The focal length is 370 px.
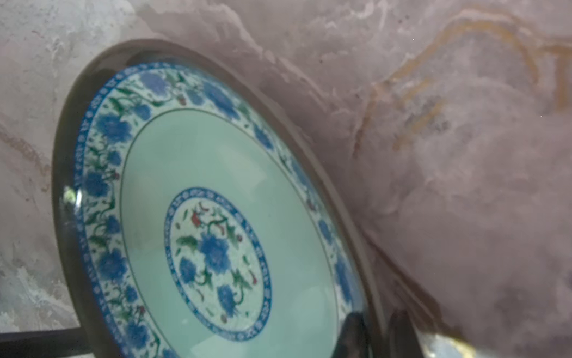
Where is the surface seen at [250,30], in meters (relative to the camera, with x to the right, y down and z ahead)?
(-0.010, -0.042, 0.110)

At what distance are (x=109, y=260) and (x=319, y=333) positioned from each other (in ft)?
0.344

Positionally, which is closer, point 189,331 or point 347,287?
point 347,287

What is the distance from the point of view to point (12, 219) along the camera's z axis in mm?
275

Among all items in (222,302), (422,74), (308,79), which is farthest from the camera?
(222,302)

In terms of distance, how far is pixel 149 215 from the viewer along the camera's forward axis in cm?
16.2

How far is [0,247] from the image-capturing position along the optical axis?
0.303 metres

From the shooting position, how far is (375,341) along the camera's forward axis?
0.090 meters

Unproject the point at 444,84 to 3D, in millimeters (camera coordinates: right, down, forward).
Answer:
(36, -20, 76)

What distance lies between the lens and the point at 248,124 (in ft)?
0.359

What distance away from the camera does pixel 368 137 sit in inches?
3.68

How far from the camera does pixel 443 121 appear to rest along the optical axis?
0.258 feet

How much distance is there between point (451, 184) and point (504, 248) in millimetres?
18

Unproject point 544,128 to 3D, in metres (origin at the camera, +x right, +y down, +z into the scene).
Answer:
(0.053, -0.009, 0.065)

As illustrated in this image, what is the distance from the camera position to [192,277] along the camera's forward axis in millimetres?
156

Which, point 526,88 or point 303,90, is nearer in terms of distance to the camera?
point 526,88

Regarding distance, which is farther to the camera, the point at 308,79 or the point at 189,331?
the point at 189,331

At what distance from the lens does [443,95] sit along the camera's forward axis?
0.252ft

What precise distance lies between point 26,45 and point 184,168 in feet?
0.411

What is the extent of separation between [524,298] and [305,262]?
0.195ft

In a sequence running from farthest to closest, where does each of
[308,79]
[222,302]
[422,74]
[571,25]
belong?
1. [222,302]
2. [308,79]
3. [422,74]
4. [571,25]
